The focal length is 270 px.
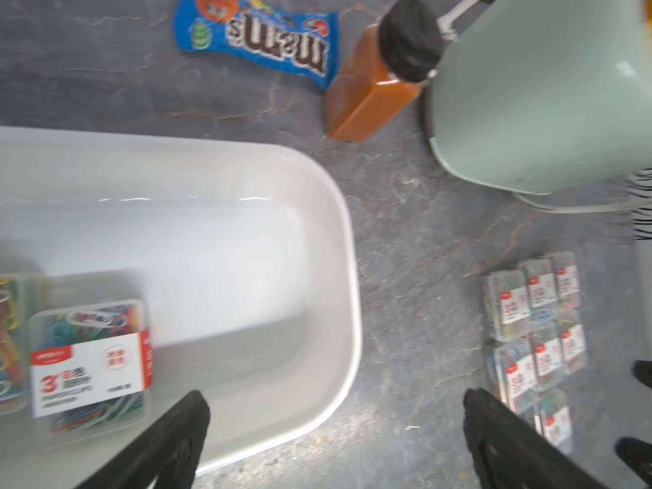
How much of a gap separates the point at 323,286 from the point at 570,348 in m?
0.347

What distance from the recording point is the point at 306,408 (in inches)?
6.84

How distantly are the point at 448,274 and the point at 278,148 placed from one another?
0.228 m

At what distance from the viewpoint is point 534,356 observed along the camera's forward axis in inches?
12.19

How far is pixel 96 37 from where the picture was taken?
0.195 meters

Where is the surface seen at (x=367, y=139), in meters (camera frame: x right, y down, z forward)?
(0.040, -0.093, 0.259)

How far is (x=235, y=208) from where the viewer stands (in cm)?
21.7

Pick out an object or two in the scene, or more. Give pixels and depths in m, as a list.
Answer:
- brown bottle (370, 97): 0.191 m
- mint toaster (560, 106): 0.190 m

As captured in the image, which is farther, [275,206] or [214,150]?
[275,206]

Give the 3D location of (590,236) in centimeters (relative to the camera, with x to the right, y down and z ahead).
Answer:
(42.0, -1.2, 41.7)

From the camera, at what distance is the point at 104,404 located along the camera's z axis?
16.2 centimetres

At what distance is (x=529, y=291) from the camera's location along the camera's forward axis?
312mm

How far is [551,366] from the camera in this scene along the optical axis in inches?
12.44

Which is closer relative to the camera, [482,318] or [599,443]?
[482,318]

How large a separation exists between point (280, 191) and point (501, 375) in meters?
0.297

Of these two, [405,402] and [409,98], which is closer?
[409,98]

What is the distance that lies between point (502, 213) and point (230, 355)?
0.346 m

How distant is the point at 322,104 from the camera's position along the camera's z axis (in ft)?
0.841
